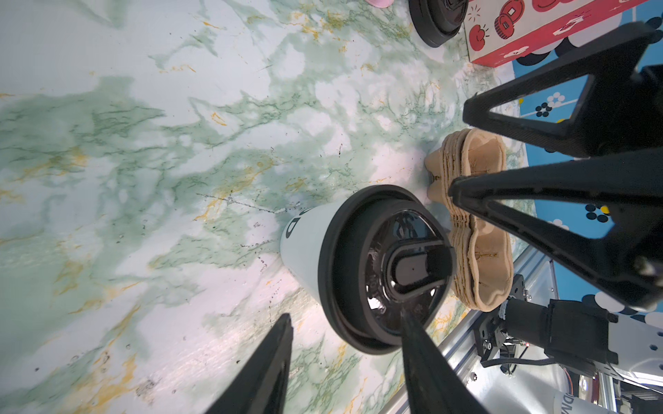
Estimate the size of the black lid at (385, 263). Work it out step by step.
True size ≈ 8.0 cm
Edge pixels: (327, 317), (435, 218)
Size in pixels = sqrt((435 - 327)^2 + (317 - 218)^2) = 147 px
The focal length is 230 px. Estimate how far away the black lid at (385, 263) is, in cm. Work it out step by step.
Distance = focal length * true size / size in pixels = 230 * 8.0 / 147 = 12.5 cm
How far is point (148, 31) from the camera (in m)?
0.164
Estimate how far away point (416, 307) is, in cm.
12.9
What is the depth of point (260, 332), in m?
0.197
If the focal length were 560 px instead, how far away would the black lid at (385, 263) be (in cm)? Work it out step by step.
Distance = focal length * true size / size in pixels = 560 * 8.0 / 147 = 30.5 cm
